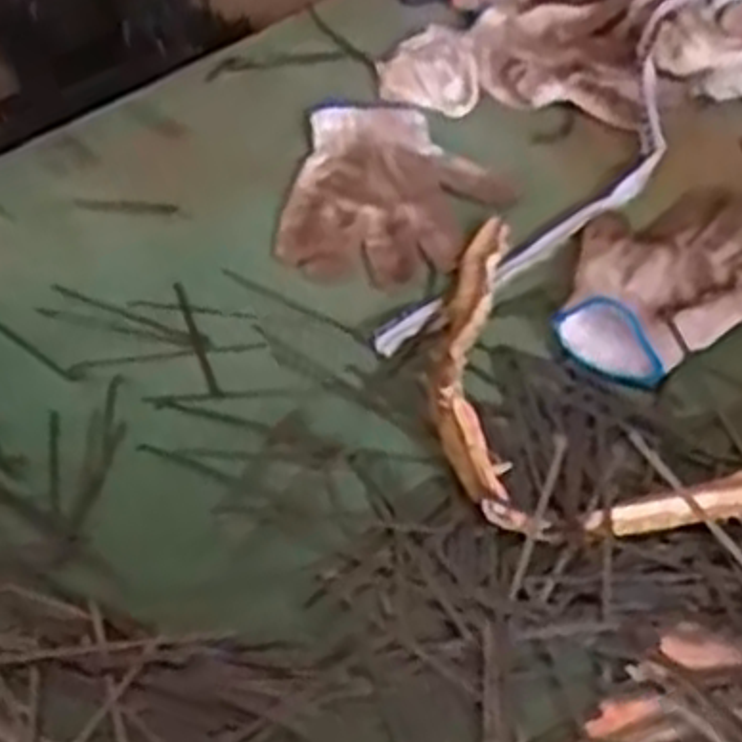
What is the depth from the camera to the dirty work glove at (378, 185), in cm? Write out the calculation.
Edges: (285, 198), (514, 198)
True size across the line of sight ≈ 14.6 cm
Size in the image = 514 - 285 = 229 px
Focal length ≈ 1250 px
Depth = focal length * true size / size in the image = 1250 * 14.6 / 229 = 79.7 cm
